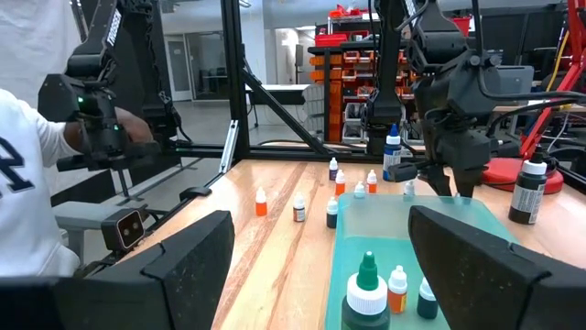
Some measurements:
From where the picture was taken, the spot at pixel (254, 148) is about 834 mm away.
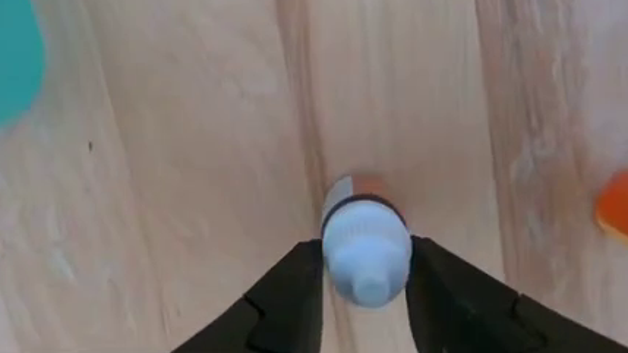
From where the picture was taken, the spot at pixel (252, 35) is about 121 mm away.
